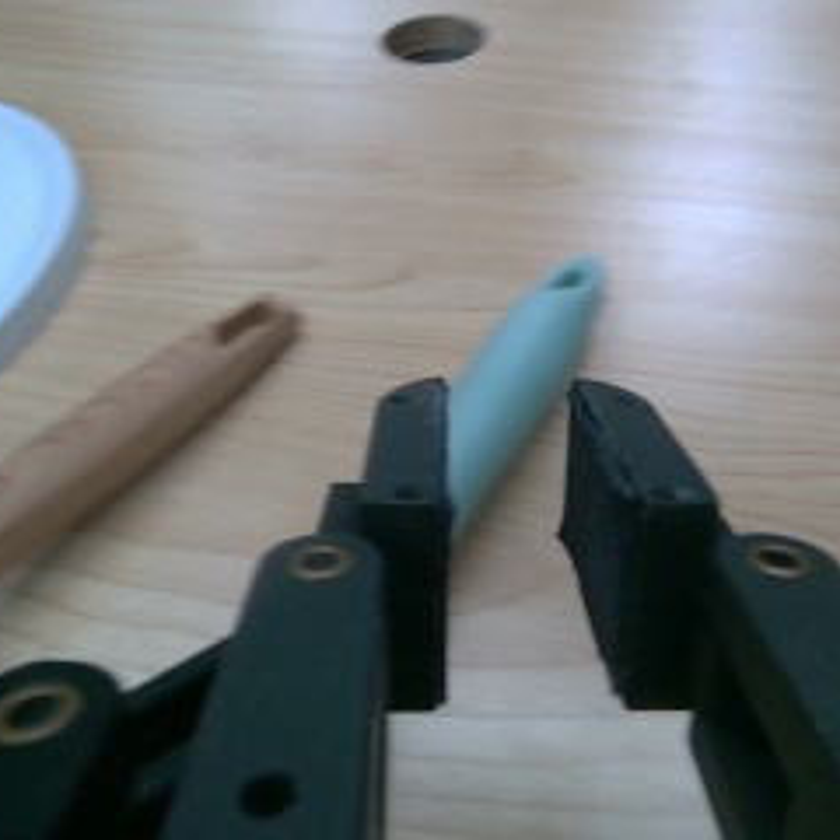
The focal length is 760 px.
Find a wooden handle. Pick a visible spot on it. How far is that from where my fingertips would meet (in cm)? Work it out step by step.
Where the fingertips would meet: at (523, 464), depth ≈ 11.2 cm
Wooden handle: at (8, 516), depth ≈ 17.4 cm
Forward = object depth - fingertip depth = 17.4 - 11.2 = 6.2 cm
Right of the fingertips ≈ -11.3 cm
Down from the fingertips ≈ 1.6 cm
Total distance = √(forward² + right² + down²) = √(6.2² + (-11.3)² + 1.6²) = 13.0 cm
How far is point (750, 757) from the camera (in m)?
0.069
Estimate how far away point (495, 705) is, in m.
0.167
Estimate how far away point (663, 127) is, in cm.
30.2
